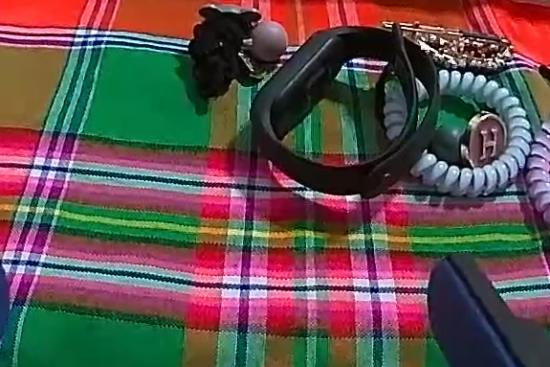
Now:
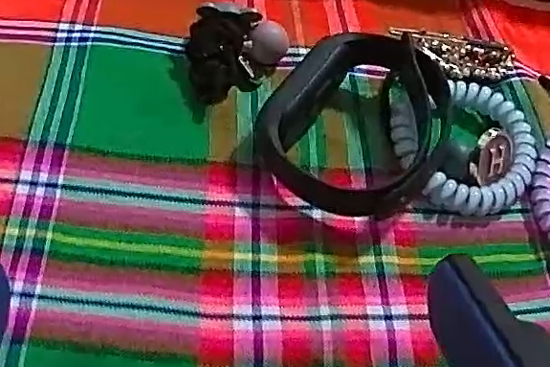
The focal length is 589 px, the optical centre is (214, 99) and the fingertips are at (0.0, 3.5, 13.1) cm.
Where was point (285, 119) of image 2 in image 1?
[277, 106]
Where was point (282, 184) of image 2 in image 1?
[277, 168]
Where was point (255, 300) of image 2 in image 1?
[245, 271]
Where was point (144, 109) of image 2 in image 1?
[151, 103]
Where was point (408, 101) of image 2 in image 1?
[401, 89]
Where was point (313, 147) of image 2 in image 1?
[308, 134]
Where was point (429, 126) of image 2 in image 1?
[417, 108]
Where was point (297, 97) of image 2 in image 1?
[287, 86]
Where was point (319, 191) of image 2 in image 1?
[309, 171]
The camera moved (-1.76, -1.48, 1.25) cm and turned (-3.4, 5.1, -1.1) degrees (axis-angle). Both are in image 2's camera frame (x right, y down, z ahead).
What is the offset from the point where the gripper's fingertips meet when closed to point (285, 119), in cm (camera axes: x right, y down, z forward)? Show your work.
Match in image 1: (277, 106)
Lens distortion: small
With the camera's turn undone = (277, 106) rotated by (3.4, -5.1, 1.1) degrees = (225, 72)
Shift in x = 225 - 285 = -60 px
Pixels from centre = 225 - 214 = 11 px
Depth = (focal length * move right - pixels from centre * move ahead) / shift = (589 * (-1.76) - 11 * 1.25) / (-60) = (-1036.64 - 13.75) / (-60) = -1050.39 / (-60) = 17.5 cm
Right of the camera = (x - centre x) * depth / focal length = (285 - 214) * 17.5 / 589 = 2.1 cm
Down from the camera = (y - centre y) * depth / focal length = (119 - 99) * 17.5 / 589 = 0.6 cm
Offset = (right, down, depth) - fingertips = (2.1, 0.6, 17.5) - (0.0, 3.5, 13.1) = (2.1, -2.9, 4.4) cm
Between the fingers? no
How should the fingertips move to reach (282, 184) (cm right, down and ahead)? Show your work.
Match in image 1: (277, 168)
Lens distortion: small
With the camera's turn undone = (277, 168) rotated by (3.4, -5.1, 1.1) degrees = (223, 133)
Shift in x = 223 - 282 = -59 px
Pixels from centre = 223 - 214 = 9 px
Depth = (focal length * move right - pixels from centre * move ahead) / shift = (589 * (-1.76) - 9 * 1.25) / (-59) = (-1036.64 - 11.25) / (-59) = -1047.89 / (-59) = 17.8 cm
Right of the camera = (x - centre x) * depth / focal length = (282 - 214) * 17.8 / 589 = 2.1 cm
Down from the camera = (y - centre y) * depth / focal length = (184 - 99) * 17.8 / 589 = 2.6 cm
Offset = (right, down, depth) - fingertips = (2.1, 2.6, 17.8) - (0.0, 3.5, 13.1) = (2.1, -0.9, 4.7) cm
Between the fingers? no
